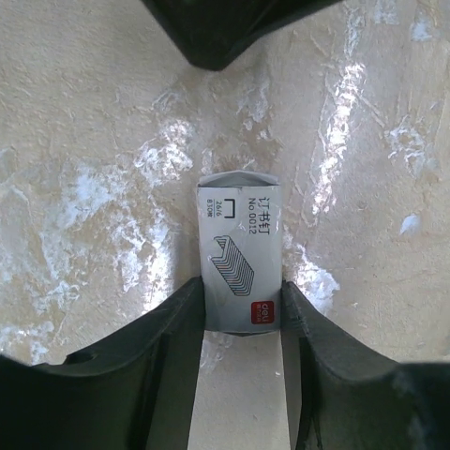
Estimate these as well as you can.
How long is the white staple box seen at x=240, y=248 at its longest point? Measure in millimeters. Roughly 60 mm at its longest.
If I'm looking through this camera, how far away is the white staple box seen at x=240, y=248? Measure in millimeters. Its depth is about 131 mm.
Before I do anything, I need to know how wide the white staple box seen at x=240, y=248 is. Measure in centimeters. 2.9 cm or so.
